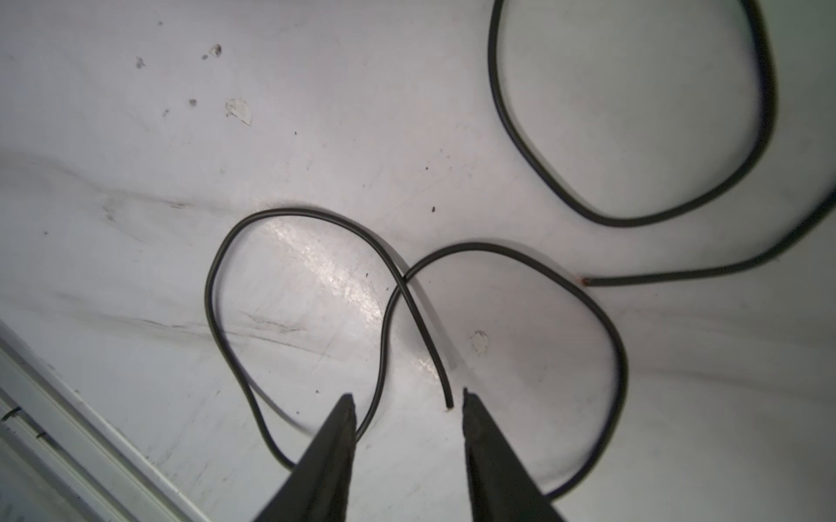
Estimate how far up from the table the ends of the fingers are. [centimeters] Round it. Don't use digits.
four centimetres
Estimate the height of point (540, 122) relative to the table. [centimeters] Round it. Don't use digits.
zero centimetres
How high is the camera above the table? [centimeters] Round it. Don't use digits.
twelve centimetres
